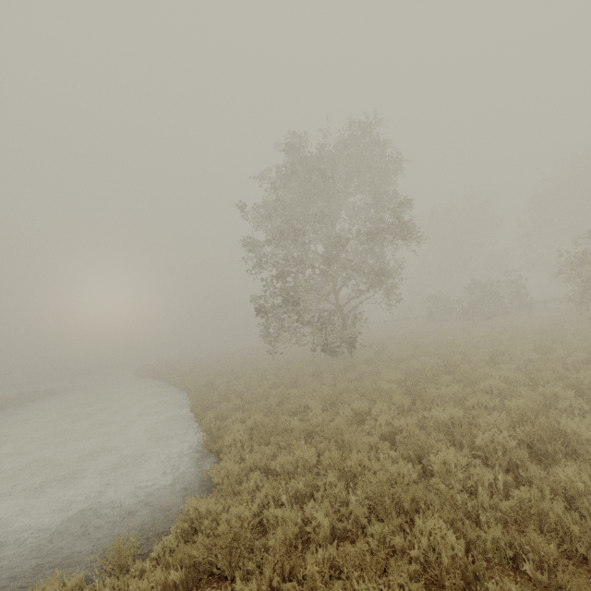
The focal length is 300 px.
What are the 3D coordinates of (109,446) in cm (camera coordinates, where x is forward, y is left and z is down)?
(1190, 749, 608)

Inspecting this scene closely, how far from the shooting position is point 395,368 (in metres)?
13.2

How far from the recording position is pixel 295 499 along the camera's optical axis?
17.9ft

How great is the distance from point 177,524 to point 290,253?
14.1 m

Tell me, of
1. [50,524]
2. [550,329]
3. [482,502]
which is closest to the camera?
[482,502]

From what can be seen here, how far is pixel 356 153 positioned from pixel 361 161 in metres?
0.53

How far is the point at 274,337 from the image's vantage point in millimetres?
18906

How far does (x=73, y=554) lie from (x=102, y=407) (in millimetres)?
19066

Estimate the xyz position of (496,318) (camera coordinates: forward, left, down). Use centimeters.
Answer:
(2353, -1599, 180)

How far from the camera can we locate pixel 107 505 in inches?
275

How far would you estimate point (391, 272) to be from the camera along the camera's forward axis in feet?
58.2

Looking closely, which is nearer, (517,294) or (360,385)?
(360,385)

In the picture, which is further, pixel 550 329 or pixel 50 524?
pixel 550 329

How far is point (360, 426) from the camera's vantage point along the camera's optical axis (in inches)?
331

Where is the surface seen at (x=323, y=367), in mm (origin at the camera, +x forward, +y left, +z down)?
(15820, -1508, 3831)

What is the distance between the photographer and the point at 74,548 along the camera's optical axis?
5566 mm

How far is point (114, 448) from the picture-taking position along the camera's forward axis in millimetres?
11508

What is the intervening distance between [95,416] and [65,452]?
750cm

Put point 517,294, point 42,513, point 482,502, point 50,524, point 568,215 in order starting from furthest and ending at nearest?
point 568,215 > point 517,294 > point 42,513 > point 50,524 > point 482,502

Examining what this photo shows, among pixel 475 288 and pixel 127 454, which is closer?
pixel 127 454
